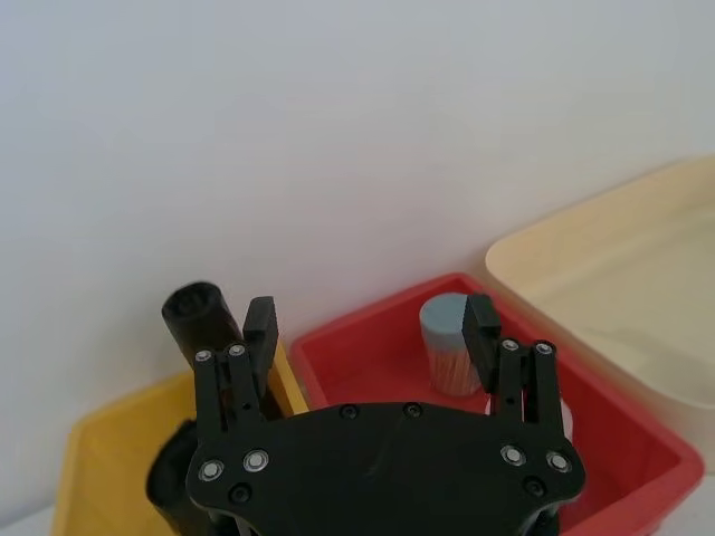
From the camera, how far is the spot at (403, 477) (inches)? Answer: Roughly 4.0 inches.
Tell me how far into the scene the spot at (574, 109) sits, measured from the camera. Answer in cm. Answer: Roughly 42.4 centimetres.
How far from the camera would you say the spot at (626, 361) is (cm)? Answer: Roughly 38.5 centimetres.
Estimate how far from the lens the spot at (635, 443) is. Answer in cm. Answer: Roughly 26.0 centimetres.
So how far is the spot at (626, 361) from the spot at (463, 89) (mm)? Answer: Roughly 277 millimetres.
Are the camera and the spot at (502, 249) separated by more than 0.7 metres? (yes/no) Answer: No.
